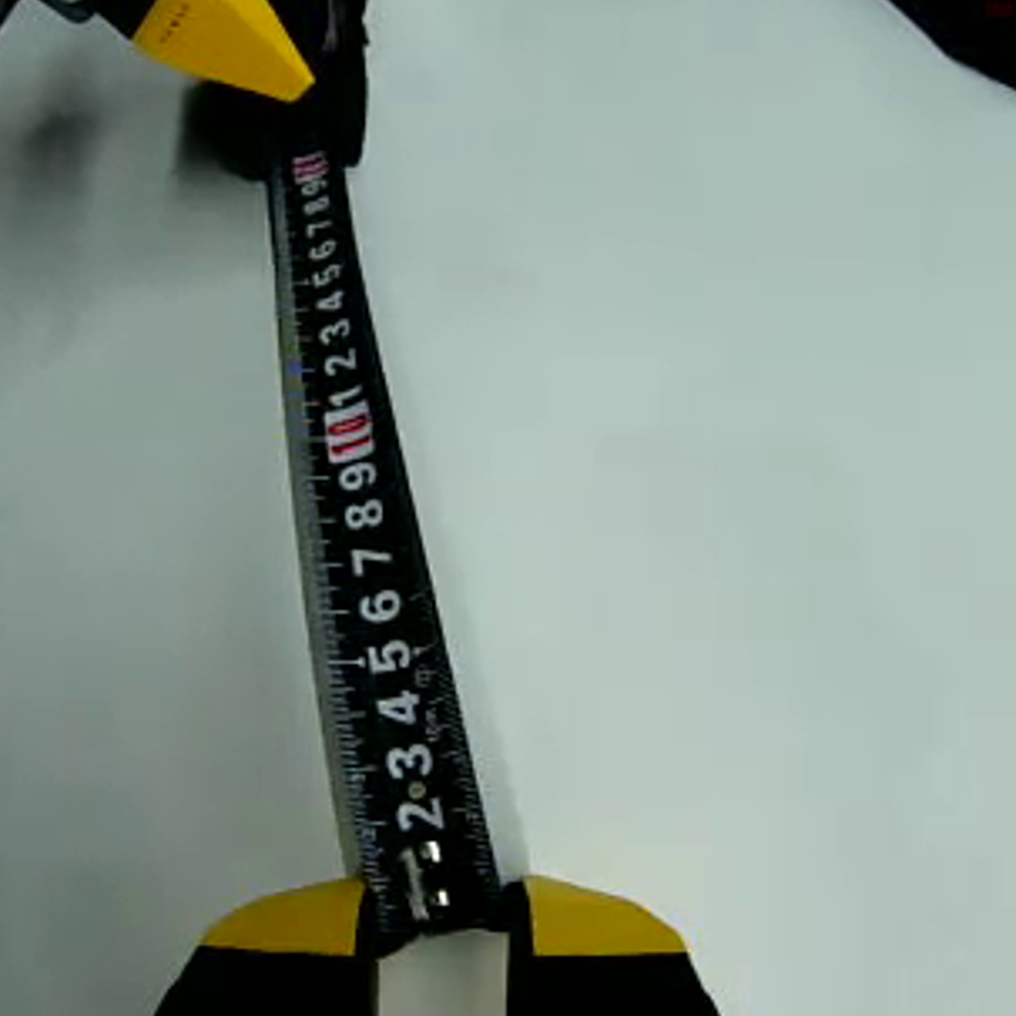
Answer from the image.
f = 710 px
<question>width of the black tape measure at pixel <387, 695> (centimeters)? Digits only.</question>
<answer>2.2</answer>
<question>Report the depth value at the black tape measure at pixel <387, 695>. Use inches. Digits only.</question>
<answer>4.6</answer>
